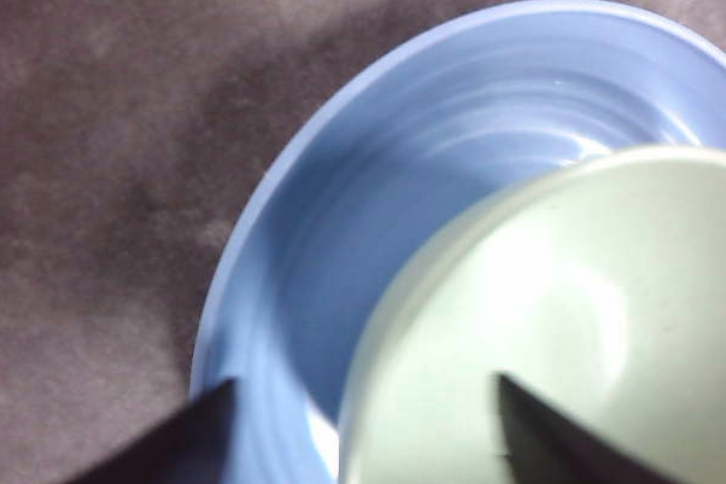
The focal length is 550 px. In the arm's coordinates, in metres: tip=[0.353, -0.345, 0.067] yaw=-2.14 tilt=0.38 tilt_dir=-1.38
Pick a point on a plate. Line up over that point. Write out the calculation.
Plate: at (372, 185)
Spot straight below the gripper: (340, 353)
Offset right in the picture ≈ 0.007 m
Offset up in the picture ≈ 0.046 m
Picture right, in the arm's axes = (cos(yaw), sin(yaw)) = (cos(-2.14), sin(-2.14)) = (-0.539, -0.842)
Picture up, in the arm's axes = (-sin(yaw), cos(yaw)) = (0.842, -0.539)
Move = offset right × picture right + offset up × picture up = 0.007 × (-0.539, -0.842) + 0.046 × (0.842, -0.539) = (0.035, -0.031) m
New position = tip + move = (0.353, -0.345) + (0.035, -0.031) = (0.388, -0.376) m
Length of the move = √(0.035² + (-0.031)²) = 0.047 m
Lined up before the move (within 0.02 m)? 0.047 ≥ 0.02, so no
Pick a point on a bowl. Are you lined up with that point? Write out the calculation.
Bowl: at (577, 354)
Spot straight below the gripper: (340, 353)
Offset right in the picture ≈ 0.073 m
Offset up in the picture ≈ -0.005 m
Picture right, in the arm's axes = (cos(yaw), sin(yaw)) = (cos(-2.14), sin(-2.14)) = (-0.539, -0.842)
Picture up, in the arm's axes = (-sin(yaw), cos(yaw)) = (0.842, -0.539)
Move = offset right × picture right + offset up × picture up = 0.073 × (-0.539, -0.842) + (-0.005) × (0.842, -0.539) = (-0.044, -0.059) m
New position = tip + move = (0.353, -0.345) + (-0.044, -0.059) = (0.309, -0.404) m
Length of the move = √((-0.044)² + (-0.059)²) = 0.074 m
Lined up (within 0.02 m)? 0.074 ≥ 0.02, so no
